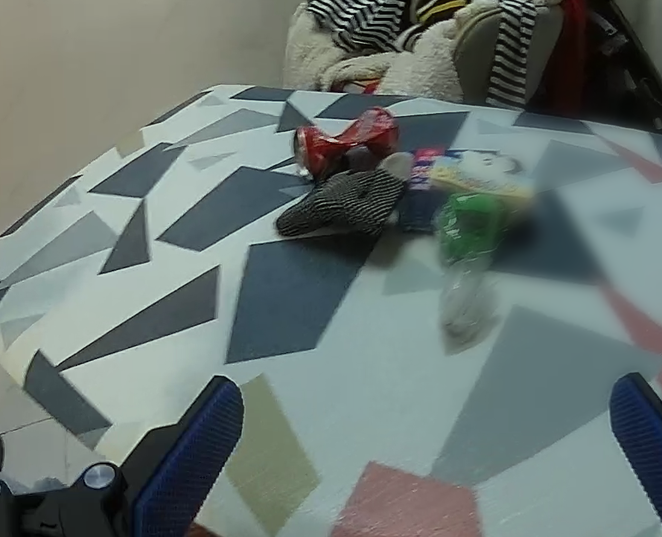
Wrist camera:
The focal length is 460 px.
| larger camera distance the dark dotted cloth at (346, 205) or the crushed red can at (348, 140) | crushed red can |
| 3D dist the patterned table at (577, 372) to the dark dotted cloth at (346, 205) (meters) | 0.19 |
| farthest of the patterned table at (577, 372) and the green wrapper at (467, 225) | green wrapper |
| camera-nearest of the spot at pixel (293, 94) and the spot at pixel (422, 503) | spot at pixel (422, 503) |
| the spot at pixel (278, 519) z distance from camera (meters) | 0.20 |
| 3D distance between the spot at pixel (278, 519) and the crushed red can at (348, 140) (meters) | 0.33 |
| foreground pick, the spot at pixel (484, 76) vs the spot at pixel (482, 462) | spot at pixel (482, 462) |
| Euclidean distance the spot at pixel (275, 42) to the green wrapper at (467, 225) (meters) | 1.06 |
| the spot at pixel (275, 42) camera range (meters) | 1.15 |
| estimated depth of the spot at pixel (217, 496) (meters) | 0.21 |
